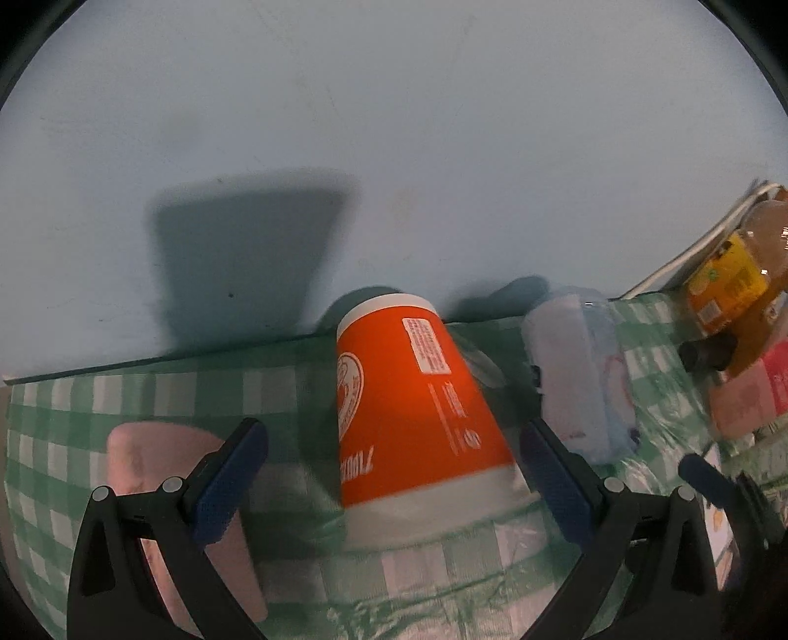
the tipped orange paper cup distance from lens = 0.113 metres
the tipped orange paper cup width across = 0.067 metres
